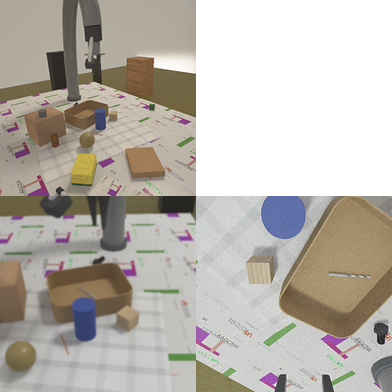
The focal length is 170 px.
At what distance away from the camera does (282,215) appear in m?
0.172

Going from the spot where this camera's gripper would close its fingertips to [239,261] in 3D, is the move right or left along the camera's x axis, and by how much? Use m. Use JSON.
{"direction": "left", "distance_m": 0.098}

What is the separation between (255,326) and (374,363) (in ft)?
0.966

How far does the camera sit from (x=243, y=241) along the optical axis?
26.9cm

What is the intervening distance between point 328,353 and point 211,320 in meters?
0.269

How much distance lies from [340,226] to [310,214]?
0.048 metres

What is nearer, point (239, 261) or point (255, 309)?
point (239, 261)

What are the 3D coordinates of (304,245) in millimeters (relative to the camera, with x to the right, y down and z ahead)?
(16, -77, 267)

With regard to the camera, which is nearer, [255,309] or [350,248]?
[350,248]

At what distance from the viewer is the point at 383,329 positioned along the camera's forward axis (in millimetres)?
319

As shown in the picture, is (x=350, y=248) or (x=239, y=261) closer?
(x=350, y=248)

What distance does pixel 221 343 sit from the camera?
15.25 inches

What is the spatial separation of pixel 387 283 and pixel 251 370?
0.374 meters

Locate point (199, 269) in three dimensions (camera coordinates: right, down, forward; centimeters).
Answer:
(-16.5, -4.3, 30.0)

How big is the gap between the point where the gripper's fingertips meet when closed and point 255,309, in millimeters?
256

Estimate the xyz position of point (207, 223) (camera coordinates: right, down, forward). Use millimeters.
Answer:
(-130, -107, 260)

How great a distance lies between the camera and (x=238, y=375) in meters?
0.442

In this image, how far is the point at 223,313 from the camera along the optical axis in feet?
1.129

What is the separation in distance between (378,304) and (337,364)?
214mm

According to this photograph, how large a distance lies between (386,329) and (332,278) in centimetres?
14.9

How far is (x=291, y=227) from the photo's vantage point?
0.582ft

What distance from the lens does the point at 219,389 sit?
6.112 ft

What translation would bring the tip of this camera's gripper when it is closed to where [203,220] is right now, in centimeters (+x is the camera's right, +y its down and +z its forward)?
(-14.1, -15.7, 16.6)

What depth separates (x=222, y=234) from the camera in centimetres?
26.6
